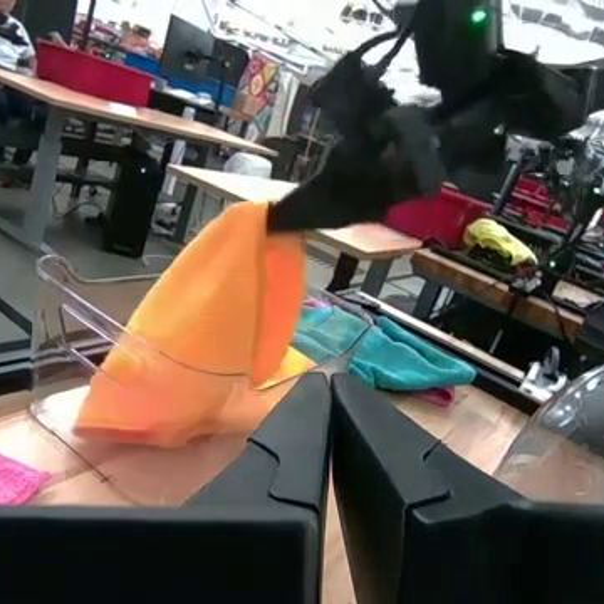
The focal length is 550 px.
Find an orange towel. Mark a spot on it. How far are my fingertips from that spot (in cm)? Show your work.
Where the fingertips would meet: pixel (334, 402), depth ~ 11.0 cm
Orange towel: pixel (200, 353), depth ~ 36.1 cm
Forward = object depth - fingertip depth = 36.1 - 11.0 = 25.1 cm
Right of the fingertips ~ -6.5 cm
Down from the fingertips ~ 1.1 cm
Total distance = sqrt(forward**2 + right**2 + down**2) = sqrt(25.1**2 + (-6.5)**2 + 1.1**2) = 26.0 cm
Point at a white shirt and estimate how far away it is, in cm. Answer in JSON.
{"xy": [9, 52], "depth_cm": 304.4}
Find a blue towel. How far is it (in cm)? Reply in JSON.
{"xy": [401, 363], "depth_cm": 65.1}
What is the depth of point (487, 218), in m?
2.251
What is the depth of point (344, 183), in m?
0.371
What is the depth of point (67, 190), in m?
3.769
